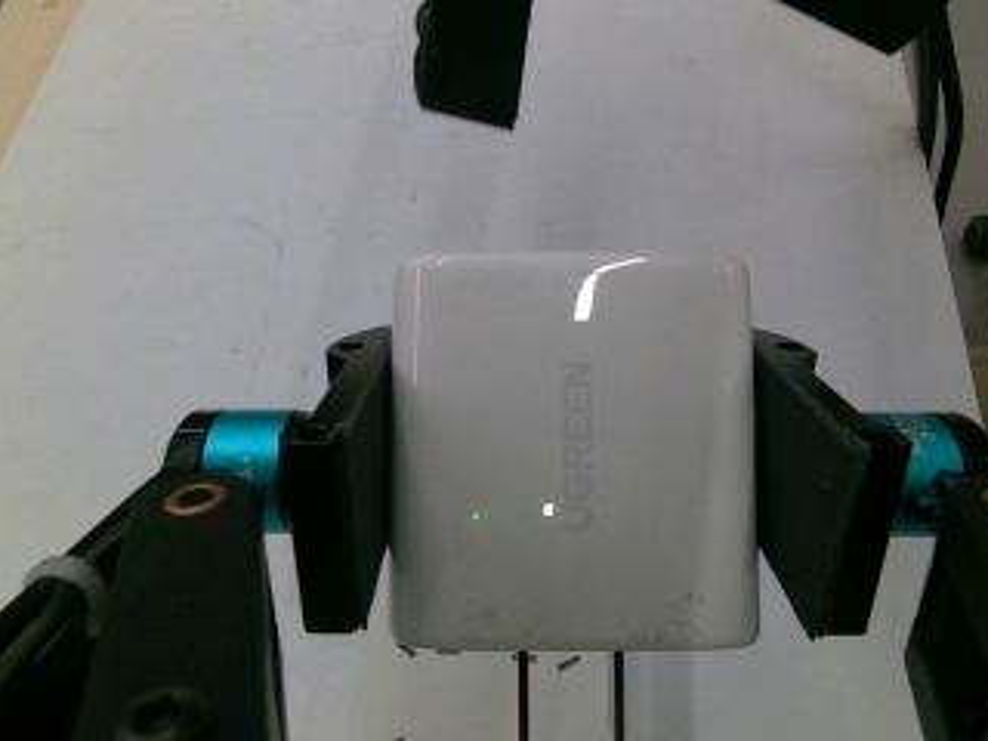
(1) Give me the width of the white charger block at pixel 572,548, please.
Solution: 0.051 m
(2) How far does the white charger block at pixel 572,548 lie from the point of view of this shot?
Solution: 0.093 m
